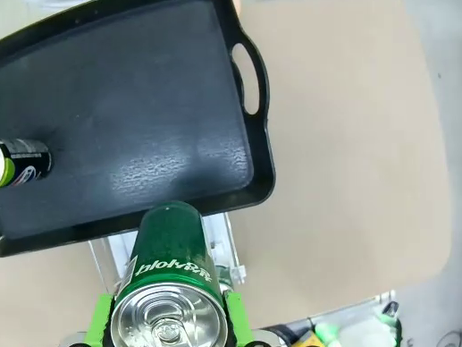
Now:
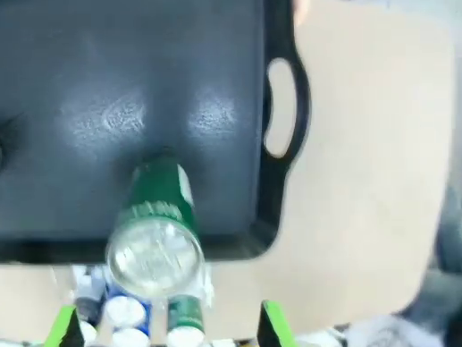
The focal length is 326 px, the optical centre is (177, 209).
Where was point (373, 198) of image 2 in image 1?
[373, 158]
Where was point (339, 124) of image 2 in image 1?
[321, 99]
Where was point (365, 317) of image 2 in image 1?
[405, 284]
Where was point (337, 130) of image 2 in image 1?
[321, 104]
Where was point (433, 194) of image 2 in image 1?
[434, 145]
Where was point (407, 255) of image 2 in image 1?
[427, 211]
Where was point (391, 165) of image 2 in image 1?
[382, 125]
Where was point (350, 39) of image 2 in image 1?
[311, 28]
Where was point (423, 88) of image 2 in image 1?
[389, 51]
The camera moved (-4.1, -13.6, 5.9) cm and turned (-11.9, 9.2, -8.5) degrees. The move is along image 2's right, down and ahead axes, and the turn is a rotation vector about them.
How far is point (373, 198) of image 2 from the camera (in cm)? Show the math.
In image 1: (373, 158)
Lens distortion: too large to triangulate
Depth ≈ 48.7 cm
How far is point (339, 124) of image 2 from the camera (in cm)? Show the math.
In image 1: (321, 99)
Lens distortion: too large to triangulate
Depth ≈ 44.1 cm
